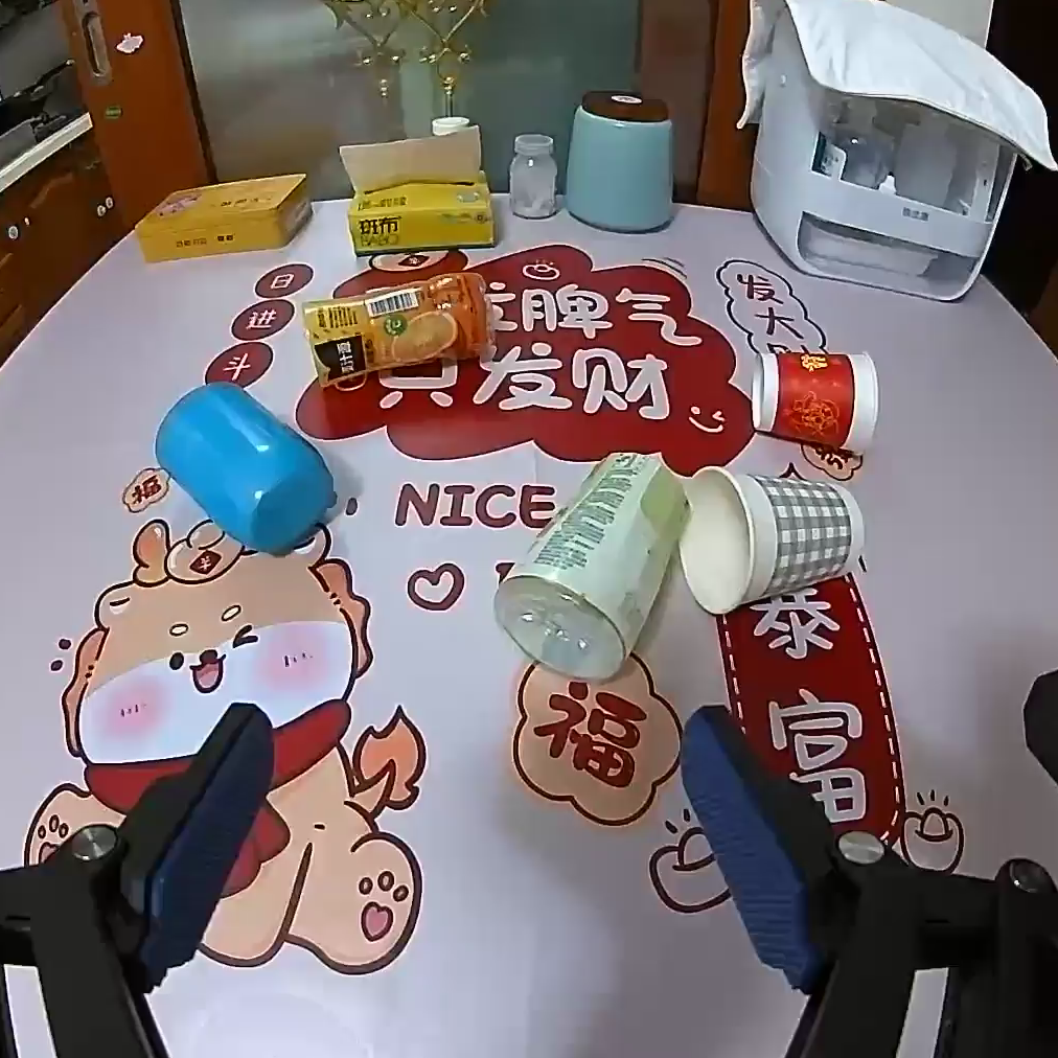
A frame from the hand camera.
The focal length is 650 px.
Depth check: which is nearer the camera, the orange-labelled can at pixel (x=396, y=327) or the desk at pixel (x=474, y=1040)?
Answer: The desk
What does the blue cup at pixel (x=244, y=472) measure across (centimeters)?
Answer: 6.6 centimeters
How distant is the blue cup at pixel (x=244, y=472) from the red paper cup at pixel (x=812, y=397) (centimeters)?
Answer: 33.9 centimeters
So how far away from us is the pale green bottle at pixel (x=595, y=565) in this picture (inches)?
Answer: 10.4 inches
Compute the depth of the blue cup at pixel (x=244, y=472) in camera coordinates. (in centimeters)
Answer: 32.3 centimeters
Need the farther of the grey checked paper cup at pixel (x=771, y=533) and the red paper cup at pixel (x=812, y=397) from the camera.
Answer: The red paper cup
